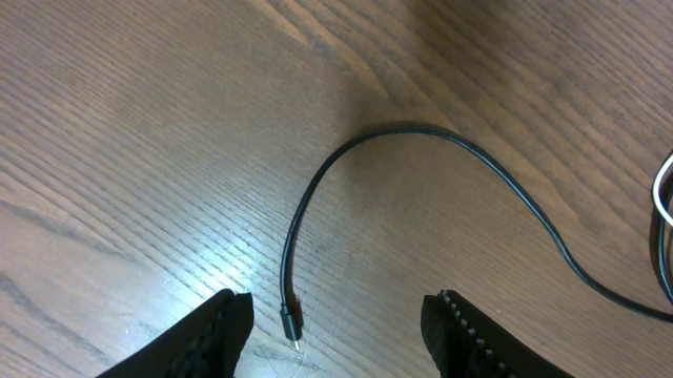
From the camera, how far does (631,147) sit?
0.777ft

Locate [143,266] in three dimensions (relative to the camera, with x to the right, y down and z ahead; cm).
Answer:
(-13.0, 5.1, 22.4)

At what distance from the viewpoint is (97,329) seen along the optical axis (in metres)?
0.226

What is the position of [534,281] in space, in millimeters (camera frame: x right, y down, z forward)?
(138, 65, 240)

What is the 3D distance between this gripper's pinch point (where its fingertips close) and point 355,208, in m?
0.136

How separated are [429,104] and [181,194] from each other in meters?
0.174

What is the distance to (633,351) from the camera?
24.8 cm

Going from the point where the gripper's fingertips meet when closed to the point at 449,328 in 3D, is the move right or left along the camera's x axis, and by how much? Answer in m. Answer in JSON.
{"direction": "right", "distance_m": 0.024}

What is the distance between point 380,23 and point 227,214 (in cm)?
16.0

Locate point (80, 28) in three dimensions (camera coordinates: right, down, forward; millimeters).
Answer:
(-162, -101, 211)

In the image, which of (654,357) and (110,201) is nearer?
(110,201)

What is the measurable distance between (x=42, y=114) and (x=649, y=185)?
1.348 ft

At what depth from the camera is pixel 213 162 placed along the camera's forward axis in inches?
8.74

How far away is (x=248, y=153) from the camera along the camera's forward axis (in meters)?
0.223

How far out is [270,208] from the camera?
0.226m

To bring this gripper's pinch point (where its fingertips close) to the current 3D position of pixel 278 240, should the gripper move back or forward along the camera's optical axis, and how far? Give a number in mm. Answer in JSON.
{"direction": "forward", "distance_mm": 133}

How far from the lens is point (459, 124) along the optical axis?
229 millimetres

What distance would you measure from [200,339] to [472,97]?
22.0 centimetres

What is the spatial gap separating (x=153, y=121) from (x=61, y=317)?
144mm

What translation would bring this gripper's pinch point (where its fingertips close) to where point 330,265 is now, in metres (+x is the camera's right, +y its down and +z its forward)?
(-0.005, 0.017, 0.136)

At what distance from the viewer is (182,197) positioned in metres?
0.223

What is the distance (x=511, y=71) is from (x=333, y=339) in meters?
0.219

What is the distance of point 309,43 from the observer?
0.220m

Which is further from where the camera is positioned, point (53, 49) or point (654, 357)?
point (654, 357)
